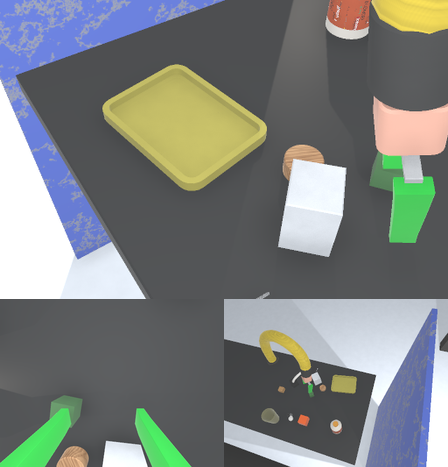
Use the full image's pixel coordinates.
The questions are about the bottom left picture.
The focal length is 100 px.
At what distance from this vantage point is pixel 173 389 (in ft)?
0.432

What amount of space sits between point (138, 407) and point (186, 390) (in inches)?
2.72

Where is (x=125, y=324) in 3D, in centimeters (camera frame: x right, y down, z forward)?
(1.7, -7.4, 12.1)

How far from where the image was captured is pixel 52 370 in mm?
135

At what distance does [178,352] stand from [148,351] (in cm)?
3.9

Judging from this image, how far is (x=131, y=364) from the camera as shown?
5.08 inches

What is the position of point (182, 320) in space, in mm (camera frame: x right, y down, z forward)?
(86, -77, 118)

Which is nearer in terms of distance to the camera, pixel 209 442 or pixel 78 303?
pixel 78 303

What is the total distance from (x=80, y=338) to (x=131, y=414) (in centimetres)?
12.8

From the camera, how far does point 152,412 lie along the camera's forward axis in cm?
13.8

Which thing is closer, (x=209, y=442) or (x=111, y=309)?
(x=111, y=309)

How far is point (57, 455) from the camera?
0.517 ft

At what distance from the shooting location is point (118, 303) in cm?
11.8

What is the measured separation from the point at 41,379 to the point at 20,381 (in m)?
0.033

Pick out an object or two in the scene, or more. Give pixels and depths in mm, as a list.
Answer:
- cylinder (74, 457): 133 mm
- block (68, 403): 117 mm

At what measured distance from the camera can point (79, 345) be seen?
0.419ft

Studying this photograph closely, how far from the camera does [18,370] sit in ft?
0.449
